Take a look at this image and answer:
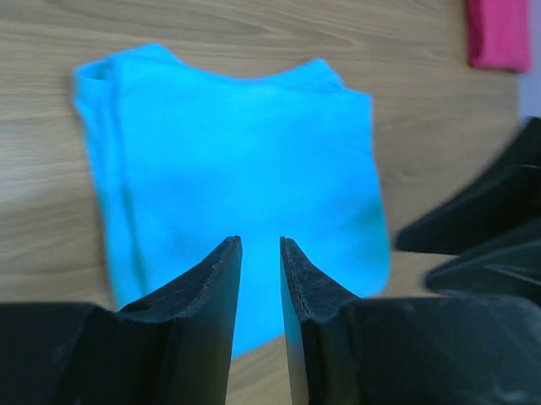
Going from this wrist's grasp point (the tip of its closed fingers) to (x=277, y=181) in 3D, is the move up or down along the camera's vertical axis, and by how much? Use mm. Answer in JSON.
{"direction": "up", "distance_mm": 37}

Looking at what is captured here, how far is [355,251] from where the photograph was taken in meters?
0.298

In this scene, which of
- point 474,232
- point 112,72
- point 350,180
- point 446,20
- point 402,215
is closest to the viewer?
point 112,72

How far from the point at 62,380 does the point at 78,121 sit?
205 mm

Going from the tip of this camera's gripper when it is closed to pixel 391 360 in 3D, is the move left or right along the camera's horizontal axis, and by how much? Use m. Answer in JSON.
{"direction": "right", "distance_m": 0.017}

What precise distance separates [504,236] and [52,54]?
27.6 cm

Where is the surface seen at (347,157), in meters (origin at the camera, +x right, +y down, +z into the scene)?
(0.068, -0.046, 0.302)

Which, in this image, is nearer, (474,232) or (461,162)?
(474,232)

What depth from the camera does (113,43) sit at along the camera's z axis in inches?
8.21

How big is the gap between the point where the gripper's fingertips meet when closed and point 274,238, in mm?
112

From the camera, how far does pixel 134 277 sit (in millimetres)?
210

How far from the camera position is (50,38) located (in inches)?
7.46

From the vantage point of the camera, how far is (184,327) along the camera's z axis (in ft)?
0.199

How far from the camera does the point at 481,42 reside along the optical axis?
45.6 centimetres

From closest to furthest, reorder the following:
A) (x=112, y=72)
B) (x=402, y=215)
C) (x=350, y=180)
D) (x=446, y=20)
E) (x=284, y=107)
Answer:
(x=112, y=72), (x=284, y=107), (x=350, y=180), (x=402, y=215), (x=446, y=20)

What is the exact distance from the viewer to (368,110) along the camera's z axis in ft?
1.051

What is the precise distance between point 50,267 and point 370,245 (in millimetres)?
251

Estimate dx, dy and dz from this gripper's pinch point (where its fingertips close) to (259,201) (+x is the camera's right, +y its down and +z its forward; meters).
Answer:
(-0.004, -0.021, 0.107)

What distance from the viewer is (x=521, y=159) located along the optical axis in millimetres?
202

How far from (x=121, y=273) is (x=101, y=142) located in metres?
0.083

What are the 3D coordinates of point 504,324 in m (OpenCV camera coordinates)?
(0.023, 0.012, 0.032)

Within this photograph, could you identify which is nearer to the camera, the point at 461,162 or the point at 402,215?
the point at 402,215

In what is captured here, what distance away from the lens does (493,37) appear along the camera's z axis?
466mm

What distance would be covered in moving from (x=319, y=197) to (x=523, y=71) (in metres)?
0.531

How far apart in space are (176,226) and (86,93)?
0.323ft

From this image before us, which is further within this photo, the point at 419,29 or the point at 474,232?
the point at 419,29

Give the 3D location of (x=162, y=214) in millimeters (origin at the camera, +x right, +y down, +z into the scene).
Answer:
(-74, 5, 222)
